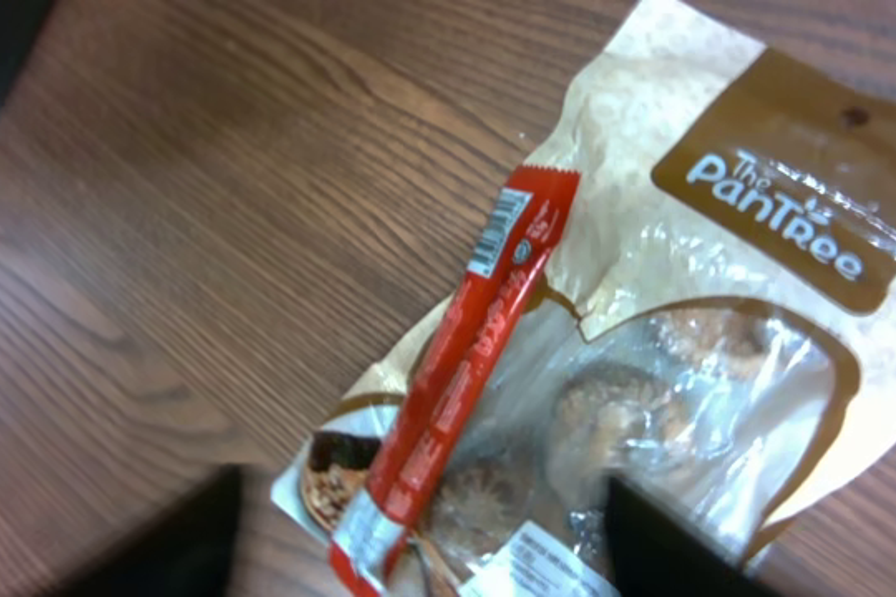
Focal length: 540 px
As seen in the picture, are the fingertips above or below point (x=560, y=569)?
above
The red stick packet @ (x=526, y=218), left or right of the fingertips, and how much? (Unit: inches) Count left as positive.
-1.3
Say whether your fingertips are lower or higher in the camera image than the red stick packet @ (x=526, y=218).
lower
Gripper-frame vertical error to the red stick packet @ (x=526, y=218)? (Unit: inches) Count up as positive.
0.8
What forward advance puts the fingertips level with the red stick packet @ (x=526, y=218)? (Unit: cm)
10.1
